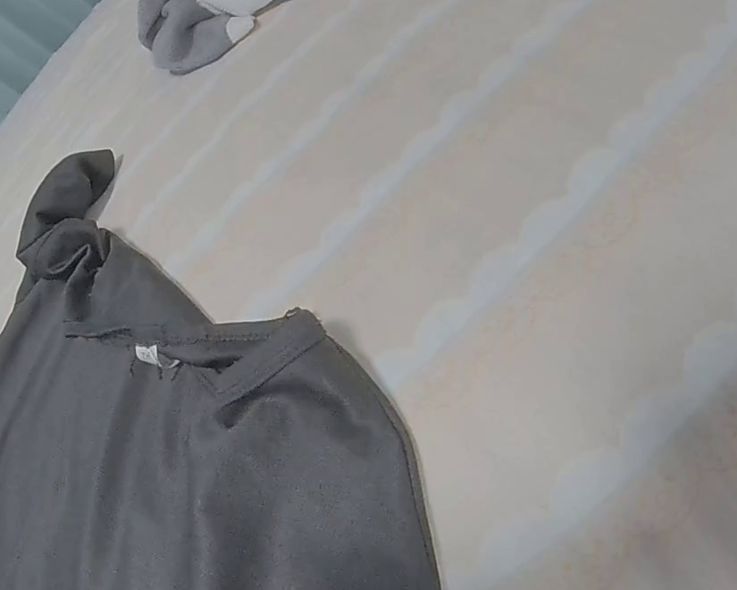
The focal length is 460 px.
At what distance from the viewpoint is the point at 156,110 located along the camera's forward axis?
0.396 meters

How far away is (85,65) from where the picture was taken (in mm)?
663

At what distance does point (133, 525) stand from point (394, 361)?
0.468 ft

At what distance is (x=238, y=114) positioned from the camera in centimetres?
32.3

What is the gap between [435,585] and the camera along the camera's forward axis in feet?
0.432

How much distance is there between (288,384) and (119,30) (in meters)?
0.751

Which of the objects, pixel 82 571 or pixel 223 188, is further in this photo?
pixel 223 188

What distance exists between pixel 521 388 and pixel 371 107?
0.573ft

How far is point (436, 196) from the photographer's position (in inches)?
8.46

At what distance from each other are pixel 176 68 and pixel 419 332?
0.358 m

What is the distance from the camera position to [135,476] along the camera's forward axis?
0.193m

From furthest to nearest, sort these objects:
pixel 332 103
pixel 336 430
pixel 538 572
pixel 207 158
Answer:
1. pixel 207 158
2. pixel 332 103
3. pixel 336 430
4. pixel 538 572

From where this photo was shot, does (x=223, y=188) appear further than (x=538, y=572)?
Yes

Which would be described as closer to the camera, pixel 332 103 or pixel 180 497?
pixel 180 497

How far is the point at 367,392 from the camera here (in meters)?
0.171

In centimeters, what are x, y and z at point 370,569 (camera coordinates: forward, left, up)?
(13.5, -0.5, -8.7)

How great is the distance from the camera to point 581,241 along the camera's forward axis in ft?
0.586

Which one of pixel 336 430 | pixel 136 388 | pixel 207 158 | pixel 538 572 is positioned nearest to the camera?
pixel 538 572

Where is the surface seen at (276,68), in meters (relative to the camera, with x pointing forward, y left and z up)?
(0.332, 0.057, 0.167)

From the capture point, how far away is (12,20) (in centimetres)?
106.7

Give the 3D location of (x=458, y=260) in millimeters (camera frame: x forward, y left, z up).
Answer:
(194, -36, 14)

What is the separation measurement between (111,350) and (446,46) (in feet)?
0.863

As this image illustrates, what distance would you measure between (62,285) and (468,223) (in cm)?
29.5
